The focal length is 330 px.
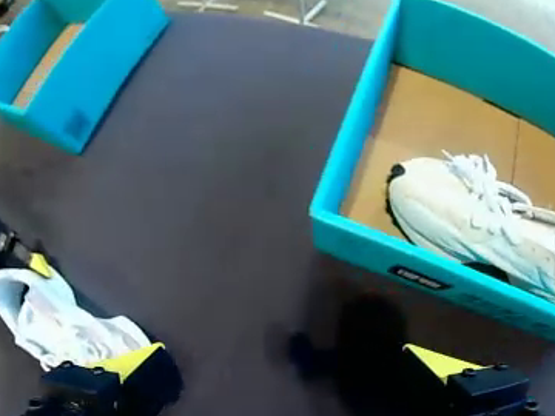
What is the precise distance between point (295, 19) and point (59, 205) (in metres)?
1.51

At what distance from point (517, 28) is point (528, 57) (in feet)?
6.29

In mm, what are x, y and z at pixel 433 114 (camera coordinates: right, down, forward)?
(208, -128, 388)

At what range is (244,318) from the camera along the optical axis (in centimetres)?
35.2

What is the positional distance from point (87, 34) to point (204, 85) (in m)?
0.21

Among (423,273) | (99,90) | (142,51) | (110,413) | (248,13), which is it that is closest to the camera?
(110,413)

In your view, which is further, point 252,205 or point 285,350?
point 252,205

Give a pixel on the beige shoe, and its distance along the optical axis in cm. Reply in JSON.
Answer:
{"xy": [63, 316], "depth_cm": 30.0}

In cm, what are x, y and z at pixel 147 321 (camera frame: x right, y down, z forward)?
(-16.5, 13.9, 36.6)

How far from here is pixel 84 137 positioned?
455 millimetres

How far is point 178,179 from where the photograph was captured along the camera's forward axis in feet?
1.37

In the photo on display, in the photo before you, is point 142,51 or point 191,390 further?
point 142,51

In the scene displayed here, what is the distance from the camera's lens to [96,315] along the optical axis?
14.89 inches

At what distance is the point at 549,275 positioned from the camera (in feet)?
0.71

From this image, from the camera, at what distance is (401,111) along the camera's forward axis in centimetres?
39.5

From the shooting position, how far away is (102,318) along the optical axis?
14.79 inches

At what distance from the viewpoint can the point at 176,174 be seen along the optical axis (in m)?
0.42

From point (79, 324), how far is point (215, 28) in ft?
1.64
